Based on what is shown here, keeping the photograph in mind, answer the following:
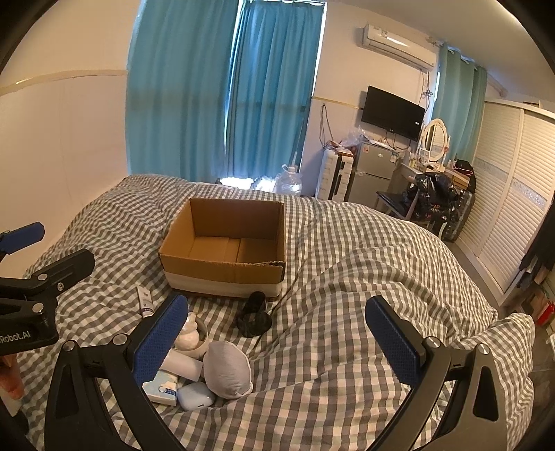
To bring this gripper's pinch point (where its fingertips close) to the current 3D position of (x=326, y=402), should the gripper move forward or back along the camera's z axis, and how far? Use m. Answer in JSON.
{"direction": "forward", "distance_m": 0.033}

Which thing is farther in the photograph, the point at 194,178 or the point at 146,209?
the point at 194,178

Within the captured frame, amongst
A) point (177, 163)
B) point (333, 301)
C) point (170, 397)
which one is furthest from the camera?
point (177, 163)

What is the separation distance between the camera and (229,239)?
1.723 feet

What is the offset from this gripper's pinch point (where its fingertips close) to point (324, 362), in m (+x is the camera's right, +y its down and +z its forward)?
(0.057, 0.121, 0.094)

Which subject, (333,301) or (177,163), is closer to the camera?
(333,301)

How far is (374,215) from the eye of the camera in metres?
0.563

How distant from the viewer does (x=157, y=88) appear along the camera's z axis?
0.952m

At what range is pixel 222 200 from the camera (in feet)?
1.536

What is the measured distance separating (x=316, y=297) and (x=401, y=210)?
4.992 ft

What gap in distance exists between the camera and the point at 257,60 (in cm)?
183.3

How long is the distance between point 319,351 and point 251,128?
2.474m

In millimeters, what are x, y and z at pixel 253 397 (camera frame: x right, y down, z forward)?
(-25, 173, 176)

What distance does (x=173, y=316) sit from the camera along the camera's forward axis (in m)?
0.085

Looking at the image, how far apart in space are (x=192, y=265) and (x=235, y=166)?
2.372m

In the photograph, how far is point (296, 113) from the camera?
2151mm

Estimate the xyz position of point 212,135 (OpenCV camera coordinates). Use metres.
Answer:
(-0.664, -1.011, 1.982)

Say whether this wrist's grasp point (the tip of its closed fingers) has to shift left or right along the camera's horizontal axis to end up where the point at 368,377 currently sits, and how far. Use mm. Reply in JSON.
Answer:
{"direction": "right", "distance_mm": 98}

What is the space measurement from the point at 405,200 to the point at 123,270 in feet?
6.280

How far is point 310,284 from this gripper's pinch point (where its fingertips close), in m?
0.283

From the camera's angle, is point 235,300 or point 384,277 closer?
point 384,277

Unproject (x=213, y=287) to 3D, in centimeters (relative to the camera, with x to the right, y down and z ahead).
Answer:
(-11.3, 9.6, 36.1)

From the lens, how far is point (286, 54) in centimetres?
176.4

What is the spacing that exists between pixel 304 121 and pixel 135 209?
2.158 m

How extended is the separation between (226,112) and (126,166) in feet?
5.390

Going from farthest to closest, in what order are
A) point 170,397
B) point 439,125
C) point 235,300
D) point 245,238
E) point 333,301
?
point 439,125 → point 245,238 → point 235,300 → point 333,301 → point 170,397

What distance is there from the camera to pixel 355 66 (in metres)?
1.689
